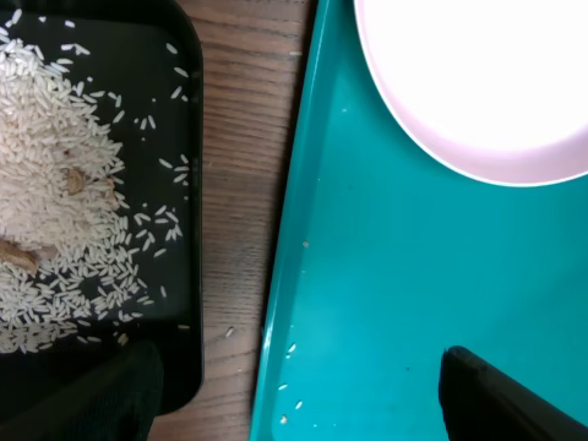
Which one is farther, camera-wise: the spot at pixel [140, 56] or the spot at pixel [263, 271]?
The spot at pixel [263, 271]

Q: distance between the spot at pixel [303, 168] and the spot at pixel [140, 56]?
8.7 centimetres

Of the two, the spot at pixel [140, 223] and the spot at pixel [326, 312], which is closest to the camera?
The spot at pixel [140, 223]

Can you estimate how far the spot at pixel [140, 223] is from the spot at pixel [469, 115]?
17.3 centimetres

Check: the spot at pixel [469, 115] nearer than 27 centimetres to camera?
Yes

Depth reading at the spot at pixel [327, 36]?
17.3 centimetres

